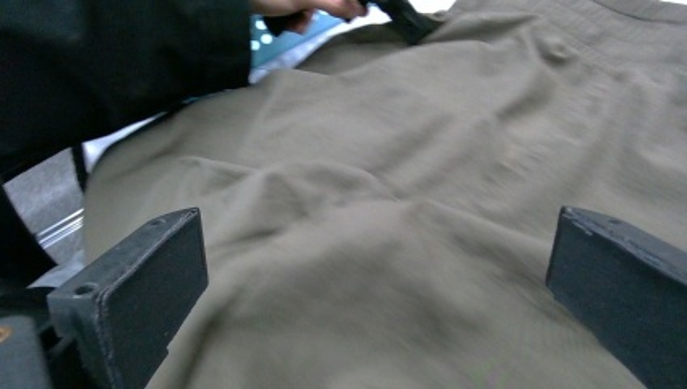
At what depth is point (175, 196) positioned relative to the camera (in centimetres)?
26.2

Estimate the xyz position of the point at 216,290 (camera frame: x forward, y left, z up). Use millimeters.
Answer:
(133, 48, -37)

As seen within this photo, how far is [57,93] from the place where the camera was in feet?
0.828

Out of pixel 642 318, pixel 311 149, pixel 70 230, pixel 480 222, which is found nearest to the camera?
pixel 642 318

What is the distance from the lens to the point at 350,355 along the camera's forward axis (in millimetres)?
163

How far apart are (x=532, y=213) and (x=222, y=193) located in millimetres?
200

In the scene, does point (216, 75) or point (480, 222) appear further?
point (216, 75)

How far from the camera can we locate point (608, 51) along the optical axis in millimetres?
284

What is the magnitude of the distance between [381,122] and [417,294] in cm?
15.2

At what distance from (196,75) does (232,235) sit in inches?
7.33

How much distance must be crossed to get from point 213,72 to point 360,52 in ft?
0.460

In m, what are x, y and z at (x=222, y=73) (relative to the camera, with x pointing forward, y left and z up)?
(0.301, 0.103, 0.103)

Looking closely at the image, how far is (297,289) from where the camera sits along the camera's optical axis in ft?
0.483

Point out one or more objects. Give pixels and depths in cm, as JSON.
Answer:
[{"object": "olive fabric", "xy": [389, 243], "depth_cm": 15.7}, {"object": "dark sleeve", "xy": [122, 65], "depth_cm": 26.1}]

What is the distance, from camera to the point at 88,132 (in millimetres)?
284

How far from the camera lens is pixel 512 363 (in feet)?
0.510

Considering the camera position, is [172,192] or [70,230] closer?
[172,192]

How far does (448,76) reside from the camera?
0.985 ft
